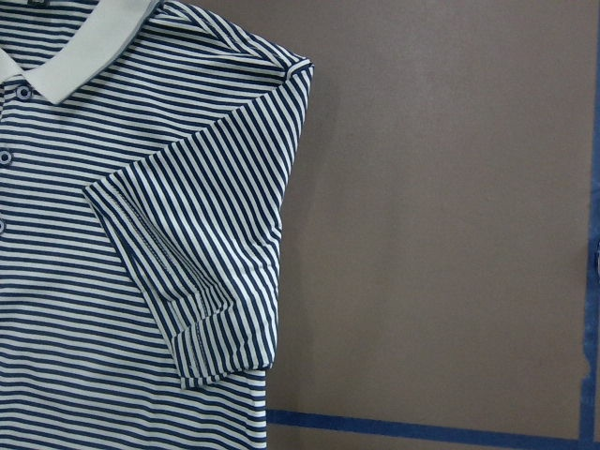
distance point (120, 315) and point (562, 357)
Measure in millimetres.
They're about 303mm apart.

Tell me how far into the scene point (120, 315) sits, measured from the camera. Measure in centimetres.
The depth is 29.7cm.

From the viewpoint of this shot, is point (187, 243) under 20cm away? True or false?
false

